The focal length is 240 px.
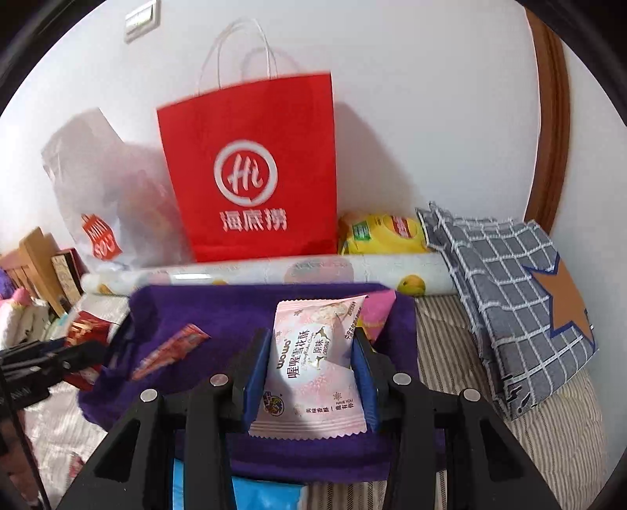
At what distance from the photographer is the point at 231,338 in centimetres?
25.9

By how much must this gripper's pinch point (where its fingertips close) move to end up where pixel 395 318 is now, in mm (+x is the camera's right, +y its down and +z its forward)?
(86, 10, 101)

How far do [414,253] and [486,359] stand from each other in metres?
0.186

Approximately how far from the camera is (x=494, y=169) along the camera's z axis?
0.331 m

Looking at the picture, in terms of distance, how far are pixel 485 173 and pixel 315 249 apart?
0.364m

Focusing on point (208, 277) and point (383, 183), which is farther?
point (383, 183)

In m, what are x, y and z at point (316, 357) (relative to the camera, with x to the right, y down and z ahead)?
(0.003, 0.033, 0.091)

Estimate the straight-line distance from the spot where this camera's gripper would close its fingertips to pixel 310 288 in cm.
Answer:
15.2

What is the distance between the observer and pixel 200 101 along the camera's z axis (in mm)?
212

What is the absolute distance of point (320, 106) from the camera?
0.695 ft

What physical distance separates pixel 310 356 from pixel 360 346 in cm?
2.1

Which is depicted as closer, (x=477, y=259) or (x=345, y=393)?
(x=345, y=393)

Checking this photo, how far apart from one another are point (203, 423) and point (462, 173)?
48.4 centimetres

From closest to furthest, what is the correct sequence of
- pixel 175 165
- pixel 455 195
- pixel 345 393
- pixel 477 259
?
pixel 345 393 < pixel 477 259 < pixel 175 165 < pixel 455 195

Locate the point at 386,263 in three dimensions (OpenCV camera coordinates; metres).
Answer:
(0.097, -0.011, 0.294)

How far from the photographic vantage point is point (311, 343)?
97 millimetres

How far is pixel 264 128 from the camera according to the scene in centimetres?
23.5

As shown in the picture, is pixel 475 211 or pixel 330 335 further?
pixel 475 211

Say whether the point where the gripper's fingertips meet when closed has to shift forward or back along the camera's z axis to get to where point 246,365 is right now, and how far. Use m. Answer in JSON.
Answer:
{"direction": "back", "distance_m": 0.043}

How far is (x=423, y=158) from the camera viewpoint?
0.346 m

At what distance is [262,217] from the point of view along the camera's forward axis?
12.05 inches

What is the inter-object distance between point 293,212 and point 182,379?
238mm

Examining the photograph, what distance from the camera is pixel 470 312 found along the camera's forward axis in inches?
9.20

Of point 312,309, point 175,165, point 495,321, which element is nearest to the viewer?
point 312,309

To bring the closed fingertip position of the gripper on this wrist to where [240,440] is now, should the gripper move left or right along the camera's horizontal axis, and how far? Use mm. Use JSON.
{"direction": "left", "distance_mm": 60}

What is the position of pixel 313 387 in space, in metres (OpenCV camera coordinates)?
(0.002, 0.045, 0.087)

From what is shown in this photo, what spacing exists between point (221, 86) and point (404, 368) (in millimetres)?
450
